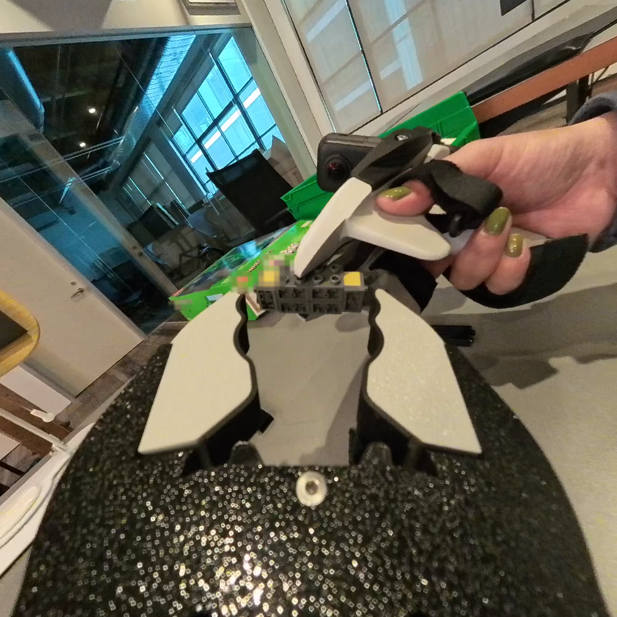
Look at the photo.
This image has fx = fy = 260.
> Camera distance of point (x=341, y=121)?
147.5 inches
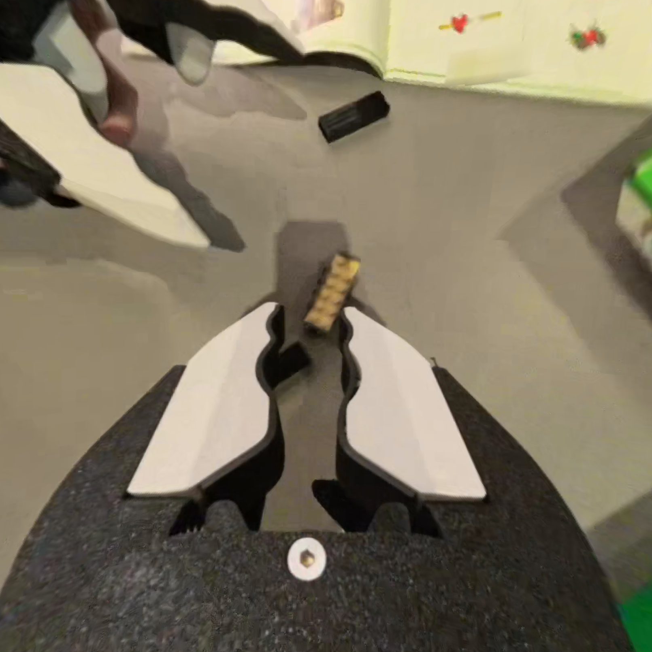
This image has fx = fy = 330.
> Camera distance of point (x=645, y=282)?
9.3 inches
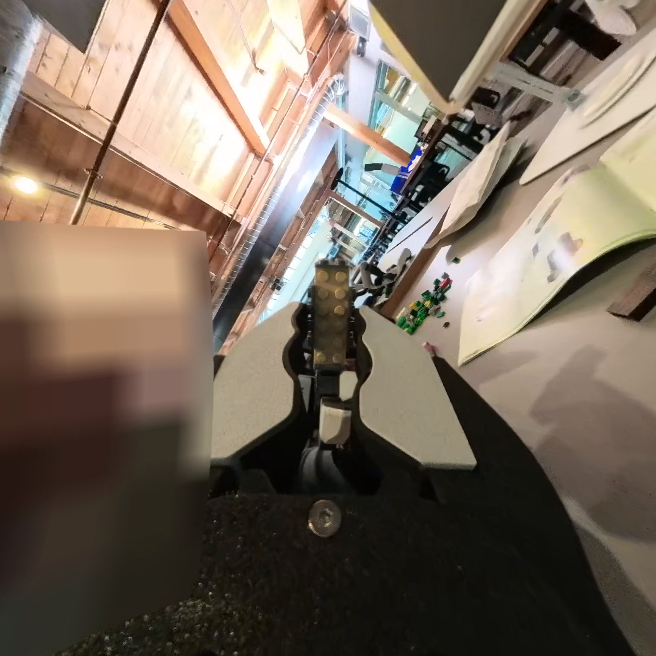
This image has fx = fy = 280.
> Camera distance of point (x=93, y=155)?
101.1 inches
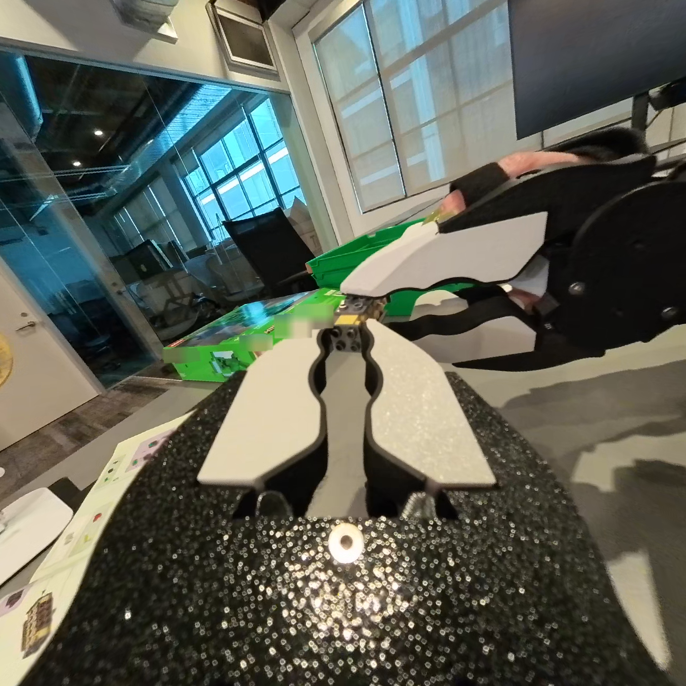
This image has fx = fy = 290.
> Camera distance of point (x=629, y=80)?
66.2 inches
